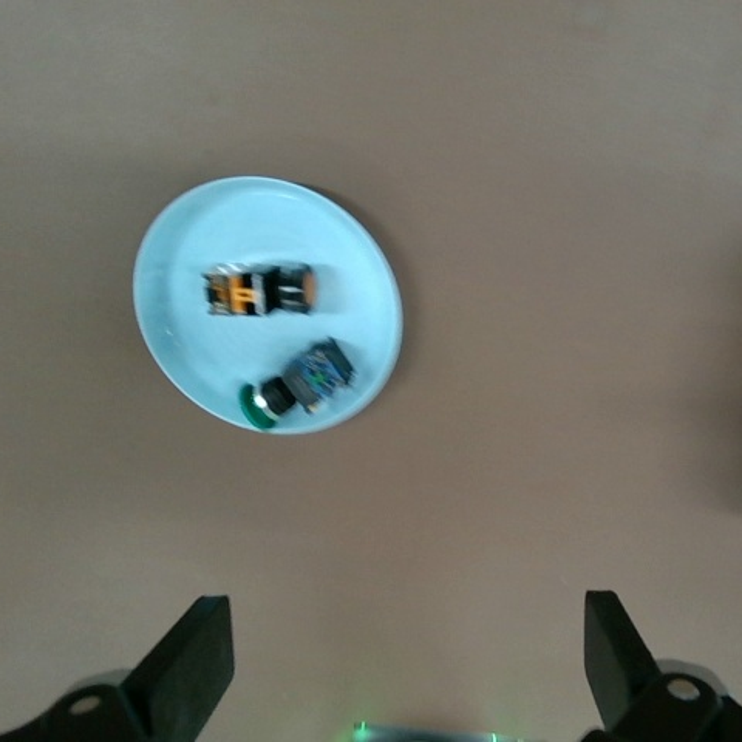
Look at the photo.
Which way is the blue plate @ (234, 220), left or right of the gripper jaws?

Left

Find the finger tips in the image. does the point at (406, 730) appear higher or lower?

Lower

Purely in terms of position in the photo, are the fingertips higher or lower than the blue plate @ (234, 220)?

Lower

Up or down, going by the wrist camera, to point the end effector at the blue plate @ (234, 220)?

Up

